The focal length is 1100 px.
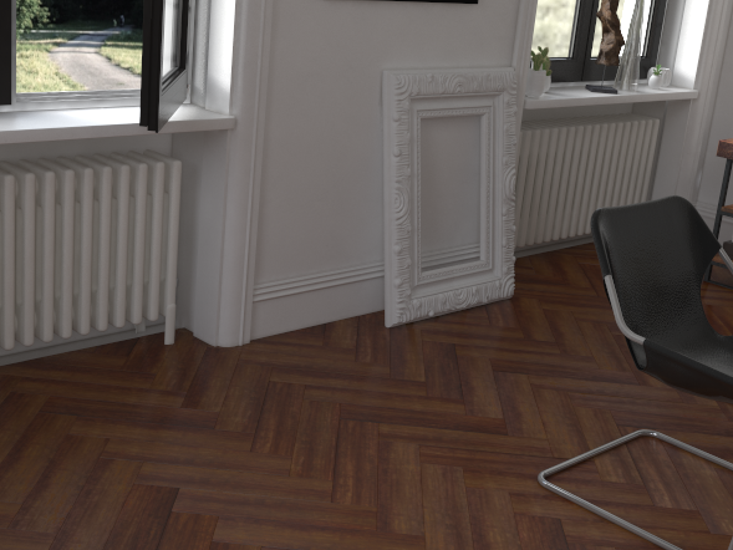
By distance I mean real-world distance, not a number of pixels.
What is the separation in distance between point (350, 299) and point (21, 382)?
4.85ft

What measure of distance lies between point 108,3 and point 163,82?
12.9 ft

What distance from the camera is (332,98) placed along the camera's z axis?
14.2ft

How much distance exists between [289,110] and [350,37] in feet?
1.29

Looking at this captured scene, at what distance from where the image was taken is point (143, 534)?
294cm

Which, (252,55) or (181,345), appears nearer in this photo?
(252,55)

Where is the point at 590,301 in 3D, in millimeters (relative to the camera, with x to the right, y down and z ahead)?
(1067, 127, 5287)

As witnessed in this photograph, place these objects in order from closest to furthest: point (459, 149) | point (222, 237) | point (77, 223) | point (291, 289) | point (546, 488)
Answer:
point (546, 488) → point (77, 223) → point (222, 237) → point (291, 289) → point (459, 149)

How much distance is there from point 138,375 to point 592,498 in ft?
5.37

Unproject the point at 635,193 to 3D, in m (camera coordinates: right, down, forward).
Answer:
(1.54, -0.47, 6.35)

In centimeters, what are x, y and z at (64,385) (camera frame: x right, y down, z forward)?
(-105, 38, 380)

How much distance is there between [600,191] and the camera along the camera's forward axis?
19.9 ft

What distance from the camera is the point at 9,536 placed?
2866 millimetres

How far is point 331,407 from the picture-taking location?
384cm

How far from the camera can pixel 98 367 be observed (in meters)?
3.97

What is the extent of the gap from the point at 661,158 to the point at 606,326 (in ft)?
6.05

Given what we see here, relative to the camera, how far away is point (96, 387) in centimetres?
380

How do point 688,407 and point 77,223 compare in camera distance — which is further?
point 688,407

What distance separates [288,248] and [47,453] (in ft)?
4.62

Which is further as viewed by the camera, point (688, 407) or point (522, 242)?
point (522, 242)

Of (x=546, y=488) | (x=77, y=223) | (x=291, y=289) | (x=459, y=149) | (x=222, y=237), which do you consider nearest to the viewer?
(x=546, y=488)

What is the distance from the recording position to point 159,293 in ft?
13.9

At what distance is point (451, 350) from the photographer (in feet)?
14.7
